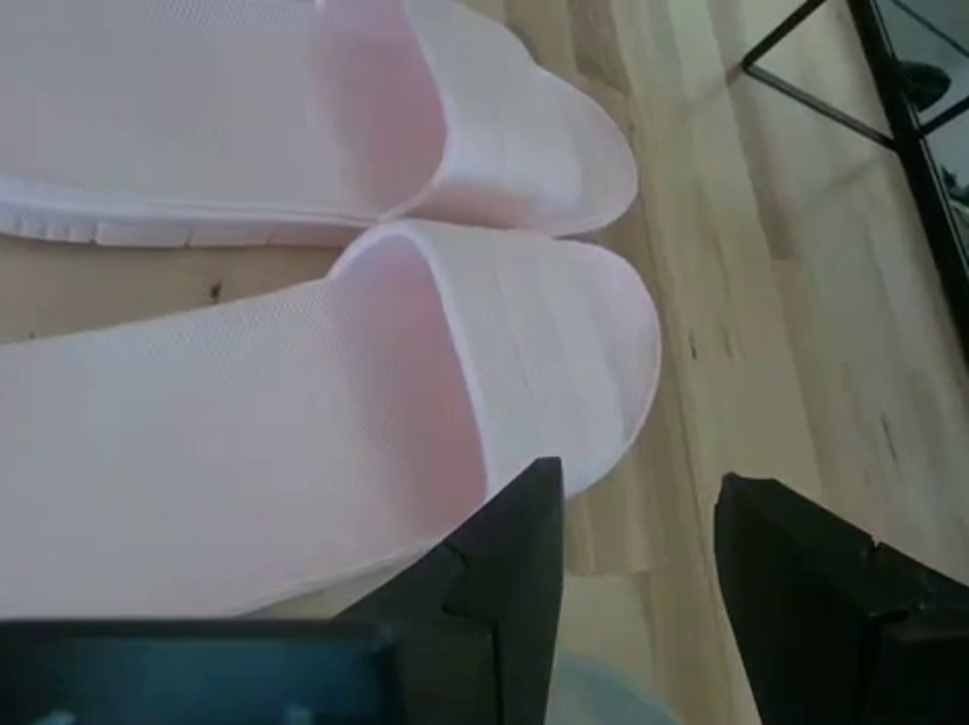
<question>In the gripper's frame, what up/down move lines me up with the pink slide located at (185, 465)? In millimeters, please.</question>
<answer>26 millimeters down</answer>
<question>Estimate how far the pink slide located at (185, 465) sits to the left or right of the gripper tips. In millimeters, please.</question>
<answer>110 millimeters left</answer>
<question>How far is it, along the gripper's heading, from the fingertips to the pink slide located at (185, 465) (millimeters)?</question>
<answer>~53 millimeters</answer>
